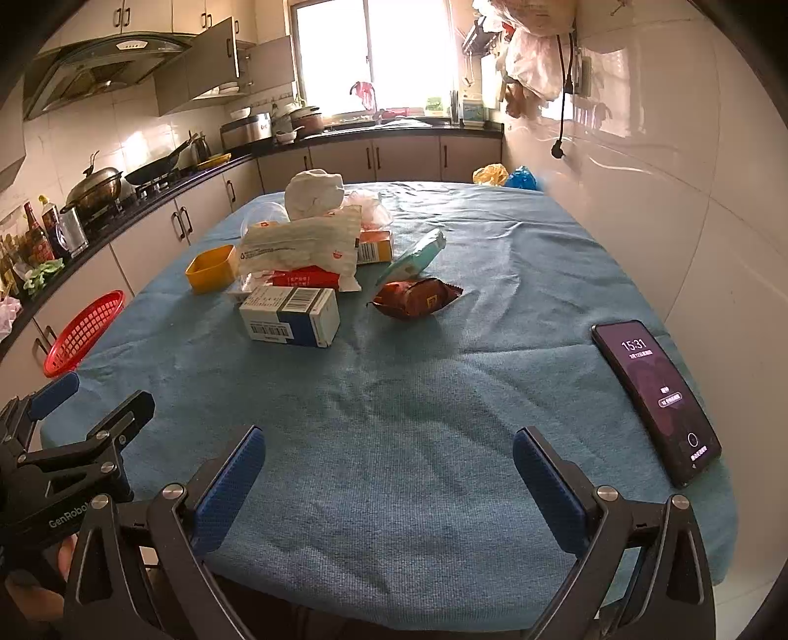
1. If every pixel's x is replaced by image width minus x, does the brown snack wrapper near <403, 301> then sit to the left or right of the black phone near <622, 352>?
right
2. From the camera's view, does putting your hand on the left side of the brown snack wrapper near <403, 301> and pushing move the brown snack wrapper near <403, 301> toward the black phone near <622, 352>?
yes
3. Where should a highlight box go to cover the yellow tub near <214, 270>, right or left?
left
